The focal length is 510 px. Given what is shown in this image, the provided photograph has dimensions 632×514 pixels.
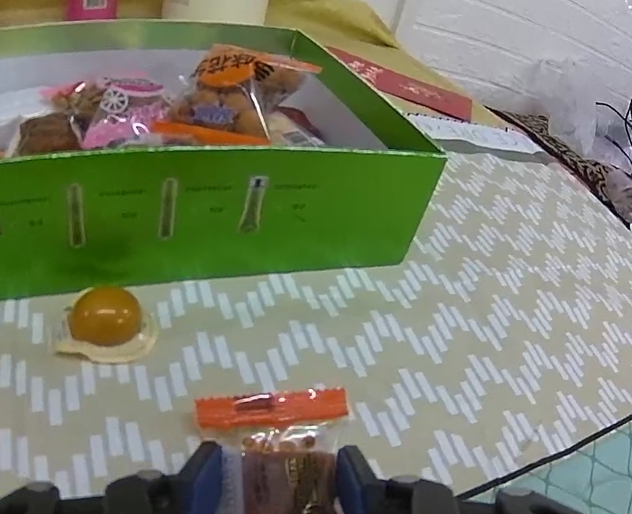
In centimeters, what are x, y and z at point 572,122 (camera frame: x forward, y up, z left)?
(83.6, 26.2, -47.1)

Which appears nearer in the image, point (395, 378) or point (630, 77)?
point (395, 378)

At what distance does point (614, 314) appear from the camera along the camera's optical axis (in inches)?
11.78

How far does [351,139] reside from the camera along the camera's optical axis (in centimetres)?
31.7

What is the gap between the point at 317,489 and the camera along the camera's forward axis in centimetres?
13.7

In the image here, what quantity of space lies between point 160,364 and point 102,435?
1.54 inches

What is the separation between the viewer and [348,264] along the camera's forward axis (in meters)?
0.263

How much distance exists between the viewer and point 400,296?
25.7 centimetres

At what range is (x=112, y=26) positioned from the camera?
31.8 cm

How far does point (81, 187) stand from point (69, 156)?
0.015 meters

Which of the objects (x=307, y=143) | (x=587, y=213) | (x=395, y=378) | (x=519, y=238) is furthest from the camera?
(x=587, y=213)

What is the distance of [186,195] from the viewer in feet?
0.644

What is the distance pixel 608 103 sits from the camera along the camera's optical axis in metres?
0.901

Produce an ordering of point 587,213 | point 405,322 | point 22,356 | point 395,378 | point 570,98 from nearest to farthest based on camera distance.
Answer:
point 22,356 → point 395,378 → point 405,322 → point 587,213 → point 570,98

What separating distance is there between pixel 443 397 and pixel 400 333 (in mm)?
38

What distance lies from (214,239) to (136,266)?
0.117 ft

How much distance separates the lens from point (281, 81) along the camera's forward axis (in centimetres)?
27.2

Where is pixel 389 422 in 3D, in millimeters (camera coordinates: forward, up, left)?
(194, -65, -30)

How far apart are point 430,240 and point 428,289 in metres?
0.049

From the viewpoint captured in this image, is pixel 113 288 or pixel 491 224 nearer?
pixel 113 288

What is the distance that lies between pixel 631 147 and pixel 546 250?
0.762 metres

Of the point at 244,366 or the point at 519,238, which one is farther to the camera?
the point at 519,238

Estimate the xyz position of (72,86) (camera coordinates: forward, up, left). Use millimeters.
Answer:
(275, 109, 146)
